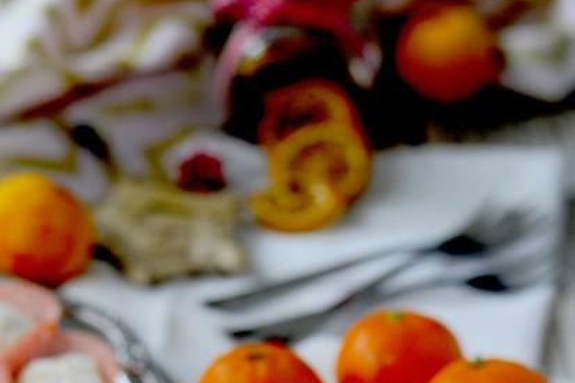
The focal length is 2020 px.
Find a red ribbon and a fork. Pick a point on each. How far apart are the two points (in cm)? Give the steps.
Red ribbon: pixel (286, 11), depth ≈ 94.4 cm
Fork: pixel (452, 248), depth ≈ 90.3 cm
Difference in the image plane ≈ 13.6 cm
Depth difference = 94.4 − 90.3 = 4.1 cm
Straight-line distance = √(difference in the image plane² + depth difference²) = √(13.6² + 4.1²) = 14.2 cm
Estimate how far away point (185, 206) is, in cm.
92.1
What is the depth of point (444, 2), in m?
1.040
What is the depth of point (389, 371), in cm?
73.4
